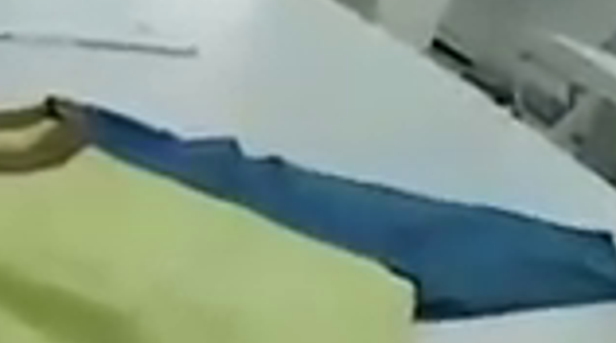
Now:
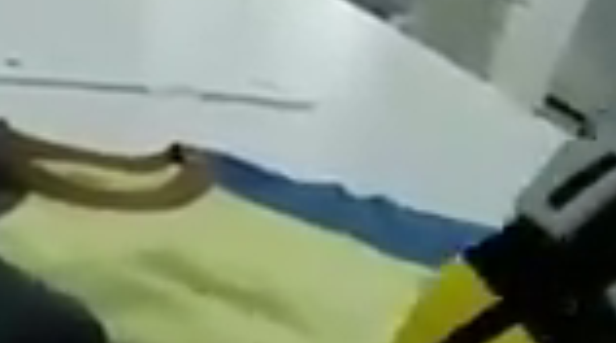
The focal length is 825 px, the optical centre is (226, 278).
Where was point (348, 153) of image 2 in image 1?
[231, 105]
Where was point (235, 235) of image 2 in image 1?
[101, 205]
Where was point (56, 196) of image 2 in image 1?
out of view
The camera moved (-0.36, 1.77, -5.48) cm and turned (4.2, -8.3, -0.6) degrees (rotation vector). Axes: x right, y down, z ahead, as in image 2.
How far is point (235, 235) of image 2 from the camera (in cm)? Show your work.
Same point in image 1: (101, 205)
Lens distortion: small
With the camera's turn undone = (101, 205) rotated by (-4.2, 8.3, 0.6) degrees = (222, 266)
Parallax in y = 266 - 235 = 31 px
Pixels from centre = 266 - 278 = -12 px
Depth = (focal length * move down - pixels from centre * move ahead) / parallax = (825 * 1.77 - (-12) * (-5.48)) / 31 = (1460.25 - 65.76) / 31 = 1394.49 / 31 = 45.0 cm
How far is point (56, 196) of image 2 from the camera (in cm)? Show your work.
Same point in image 1: out of view, so can't triangulate
Depth ≈ 41.4 cm
